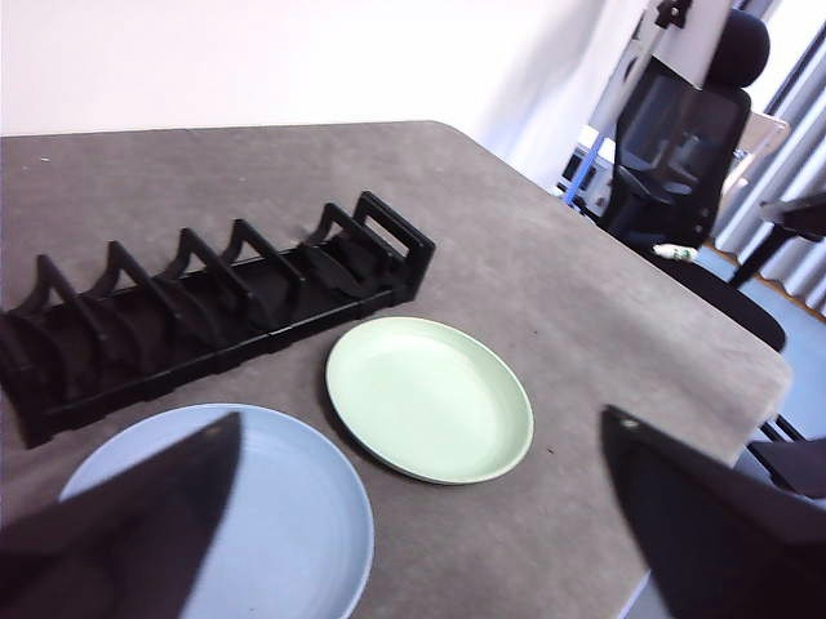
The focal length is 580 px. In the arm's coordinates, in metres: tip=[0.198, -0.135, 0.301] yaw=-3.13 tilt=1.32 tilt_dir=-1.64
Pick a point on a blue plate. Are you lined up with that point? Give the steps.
Blue plate: at (291, 553)
Where the gripper would land, going straight down: below the picture
Offset right in the picture ≈ -0.005 m
Offset up in the picture ≈ 0.140 m
Picture right, in the arm's axes = (cos(yaw), sin(yaw)) = (cos(-3.13), sin(-3.13)) = (-1.000, -0.012)
Picture up, in the arm's axes = (-sin(yaw), cos(yaw)) = (0.012, -1.000)
Move = offset right × picture right + offset up × picture up = -0.005 × (-1.000, -0.012) + 0.140 × (0.012, -1.000) = (0.007, -0.140) m
New position = tip + move = (0.198, -0.135) + (0.007, -0.140) = (0.205, -0.275) m
Distance to move = √(0.007² + (-0.140)²) = 0.140 m
Lined up (within 0.02 m)? 0.140 ≥ 0.02, so no
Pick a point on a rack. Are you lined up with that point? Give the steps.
Rack: at (101, 351)
Where the gripper would land, going straight down: below the picture
Offset right in the picture ≈ -0.165 m
Offset up in the picture ≈ 0.227 m
Picture right, in the arm's axes = (cos(yaw), sin(yaw)) = (cos(-3.13), sin(-3.13)) = (-1.000, -0.012)
Picture up, in the arm's axes = (-sin(yaw), cos(yaw)) = (0.012, -1.000)
Move = offset right × picture right + offset up × picture up = -0.165 × (-1.000, -0.012) + 0.227 × (0.012, -1.000) = (0.168, -0.225) m
New position = tip + move = (0.198, -0.135) + (0.168, -0.225) = (0.366, -0.360) m
Distance to move = √(0.168² + (-0.225)²) = 0.281 m
Lined up (within 0.02 m)? 0.281 ≥ 0.02, so no
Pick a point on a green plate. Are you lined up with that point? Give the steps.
Green plate: at (426, 396)
Where the gripper would land, going straight down: below the picture
Offset right in the picture ≈ 0.094 m
Offset up in the picture ≈ 0.321 m
Picture right, in the arm's axes = (cos(yaw), sin(yaw)) = (cos(-3.13), sin(-3.13)) = (-1.000, -0.012)
Picture up, in the arm's axes = (-sin(yaw), cos(yaw)) = (0.012, -1.000)
Move = offset right × picture right + offset up × picture up = 0.094 × (-1.000, -0.012) + 0.321 × (0.012, -1.000) = (-0.090, -0.322) m
New position = tip + move = (0.198, -0.135) + (-0.090, -0.322) = (0.108, -0.457) m
Distance to move = √((-0.090)² + (-0.322)²) = 0.334 m
Lined up (within 0.02 m)? 0.334 ≥ 0.02, so no
